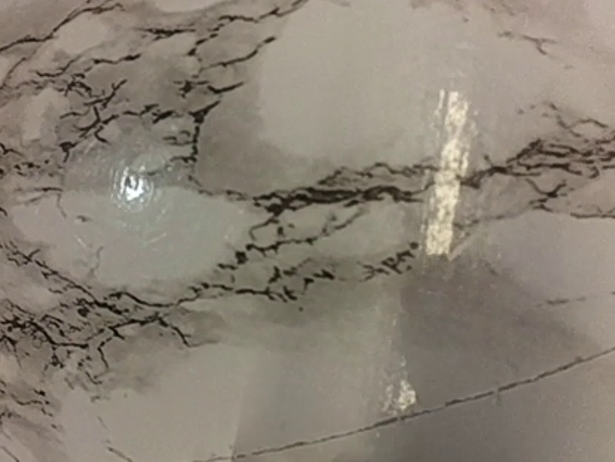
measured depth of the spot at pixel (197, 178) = 11.4 cm
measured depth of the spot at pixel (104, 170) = 12.2 cm
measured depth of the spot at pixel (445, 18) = 10.3 cm
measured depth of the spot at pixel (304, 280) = 10.4 cm
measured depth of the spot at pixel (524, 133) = 9.5 cm
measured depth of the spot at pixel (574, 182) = 9.1 cm
